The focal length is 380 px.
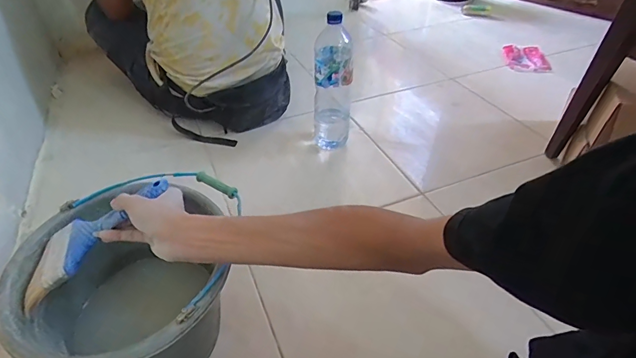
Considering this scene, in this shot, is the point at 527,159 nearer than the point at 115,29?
Yes

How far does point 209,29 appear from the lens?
856mm

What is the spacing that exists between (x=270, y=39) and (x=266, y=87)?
0.399 ft

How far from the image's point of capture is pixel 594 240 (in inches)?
9.52

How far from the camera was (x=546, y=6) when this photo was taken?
1601mm

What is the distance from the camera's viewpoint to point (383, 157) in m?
0.94

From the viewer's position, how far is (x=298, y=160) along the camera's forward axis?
0.93 m

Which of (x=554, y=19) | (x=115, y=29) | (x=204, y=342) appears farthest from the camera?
(x=554, y=19)

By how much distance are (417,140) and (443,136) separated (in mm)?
70

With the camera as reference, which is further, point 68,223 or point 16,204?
point 16,204

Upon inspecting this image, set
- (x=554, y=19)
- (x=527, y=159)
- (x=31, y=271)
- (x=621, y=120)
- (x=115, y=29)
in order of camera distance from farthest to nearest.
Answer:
(x=554, y=19), (x=115, y=29), (x=527, y=159), (x=621, y=120), (x=31, y=271)

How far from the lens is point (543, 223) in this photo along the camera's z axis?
9.89 inches

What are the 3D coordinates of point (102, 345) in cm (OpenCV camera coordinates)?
(-32.5, 24.9, 55.6)

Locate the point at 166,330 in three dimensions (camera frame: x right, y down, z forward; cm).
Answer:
(-16.2, 16.0, 39.6)

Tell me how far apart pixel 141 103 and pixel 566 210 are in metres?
1.15

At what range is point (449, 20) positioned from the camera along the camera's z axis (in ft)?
5.17

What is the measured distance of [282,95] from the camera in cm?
104.4

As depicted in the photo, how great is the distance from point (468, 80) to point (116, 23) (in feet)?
3.48

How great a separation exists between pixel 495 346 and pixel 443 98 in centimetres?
73.4

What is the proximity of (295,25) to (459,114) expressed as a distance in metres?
0.69

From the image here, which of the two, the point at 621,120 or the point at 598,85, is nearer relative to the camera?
the point at 621,120

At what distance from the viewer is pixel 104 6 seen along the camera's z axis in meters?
0.99

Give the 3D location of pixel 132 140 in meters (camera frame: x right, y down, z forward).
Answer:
(-0.518, -0.107, 1.027)
